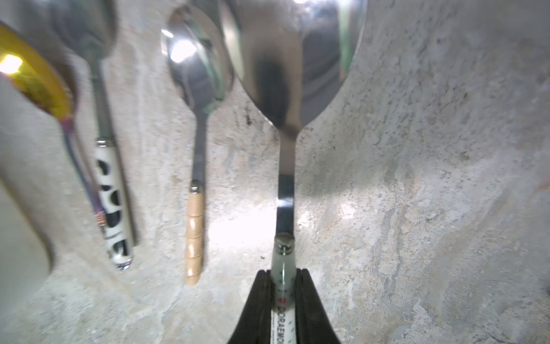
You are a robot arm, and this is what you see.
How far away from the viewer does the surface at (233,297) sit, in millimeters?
159 millimeters

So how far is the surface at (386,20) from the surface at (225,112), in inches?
3.8 inches

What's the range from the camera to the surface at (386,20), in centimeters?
9.7 centimeters

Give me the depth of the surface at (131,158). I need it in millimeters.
131 millimeters

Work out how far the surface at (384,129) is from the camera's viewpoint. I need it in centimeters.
11.1 centimeters

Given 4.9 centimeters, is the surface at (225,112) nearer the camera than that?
No

